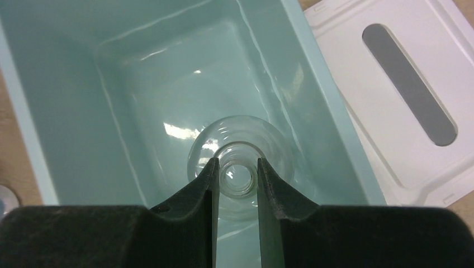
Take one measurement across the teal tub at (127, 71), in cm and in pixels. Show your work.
Physical span ~ 22.8 cm
Edges: (13, 103), (343, 103)
Apparent span = 343 - 13 = 330 px
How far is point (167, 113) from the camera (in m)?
0.308
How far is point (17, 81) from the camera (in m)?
0.168
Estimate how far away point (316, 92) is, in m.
0.177
